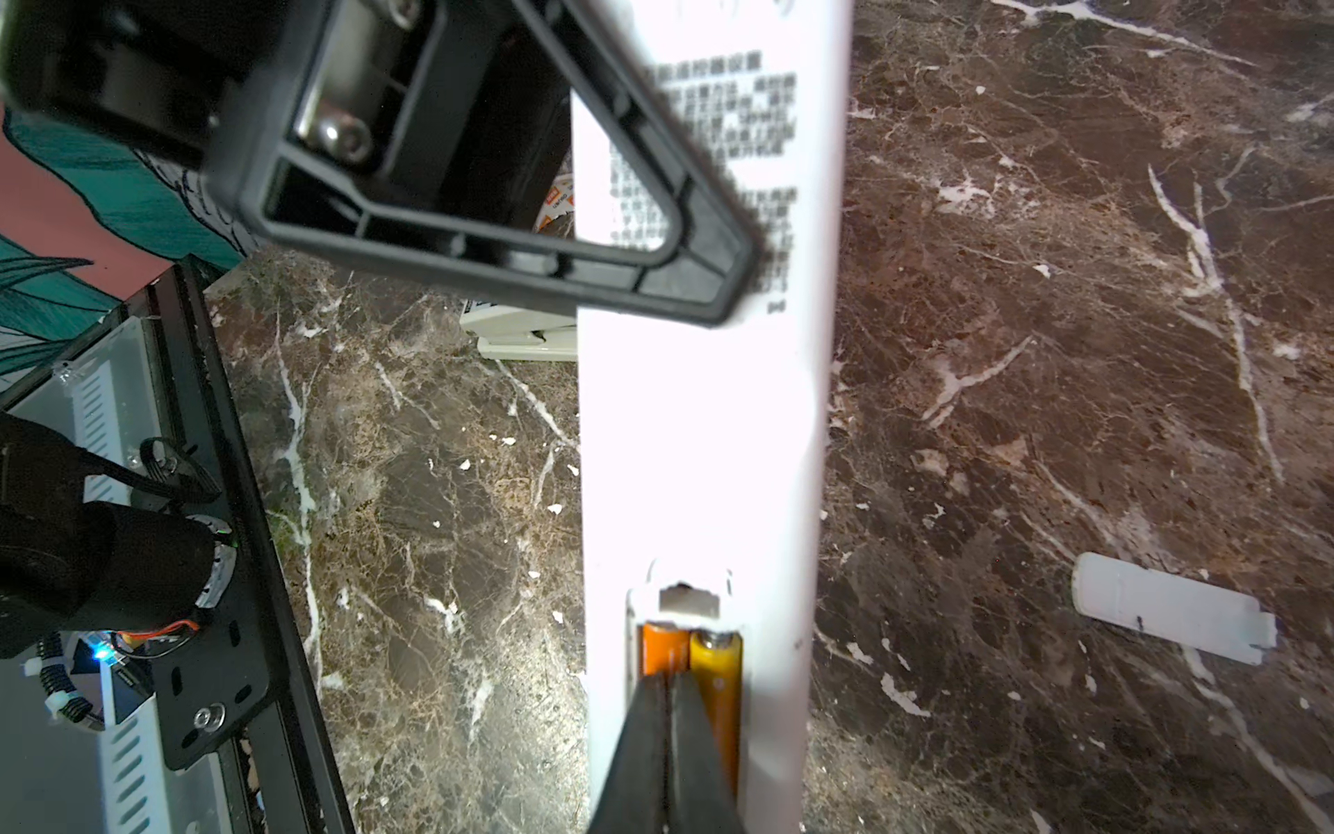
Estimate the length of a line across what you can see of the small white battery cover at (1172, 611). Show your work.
Physical size ≈ 2.5 cm
Edge pixels: (1165, 639), (1182, 577)
Size in the image = √((1182 − 1165)² + (639 − 577)²) = 64 px
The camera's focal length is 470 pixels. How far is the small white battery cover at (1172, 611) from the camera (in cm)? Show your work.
Distance = focal length × physical size / size in the image = 470 × 2.5 / 64 = 18.4 cm
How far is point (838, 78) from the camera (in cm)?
7.5
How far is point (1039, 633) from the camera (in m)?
0.198
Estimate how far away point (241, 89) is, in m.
0.073
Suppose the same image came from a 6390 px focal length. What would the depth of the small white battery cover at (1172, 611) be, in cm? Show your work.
Distance = focal length × physical size / size in the image = 6390 × 2.5 / 64 = 249.6 cm
